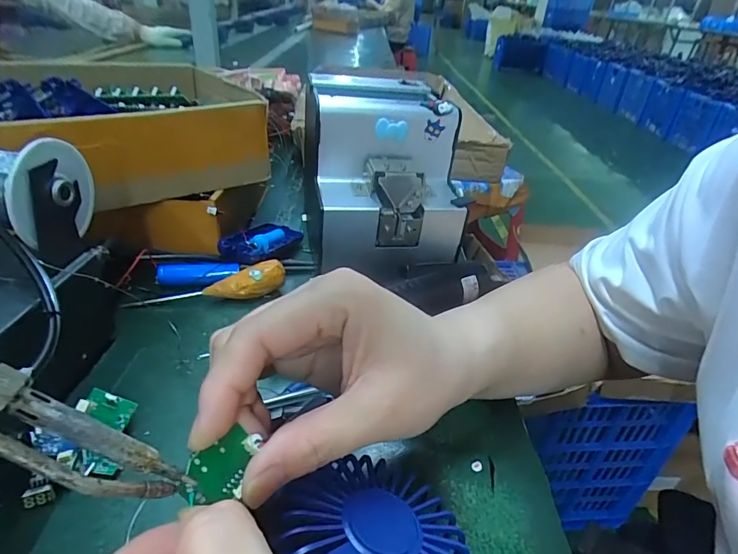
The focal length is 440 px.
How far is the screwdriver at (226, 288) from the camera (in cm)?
35.8
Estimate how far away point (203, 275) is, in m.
0.364
